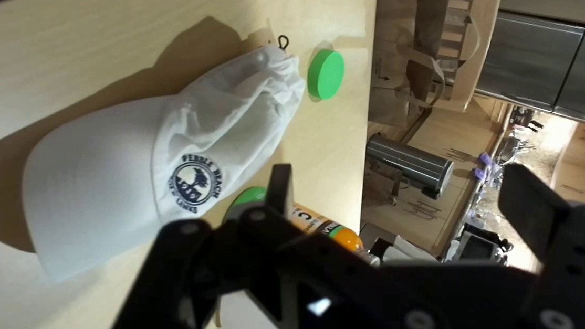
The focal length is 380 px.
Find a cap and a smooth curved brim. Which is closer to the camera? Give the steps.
Cap: pixel (157, 156), depth: about 28.4 cm
Smooth curved brim: pixel (88, 177), depth: about 25.5 cm
Comparison: 25.5 < 28.4
Answer: smooth curved brim
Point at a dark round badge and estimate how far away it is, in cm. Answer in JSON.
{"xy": [194, 183], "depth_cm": 31.6}
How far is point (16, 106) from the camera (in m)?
0.239
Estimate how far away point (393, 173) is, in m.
2.904
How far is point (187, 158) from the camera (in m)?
0.318
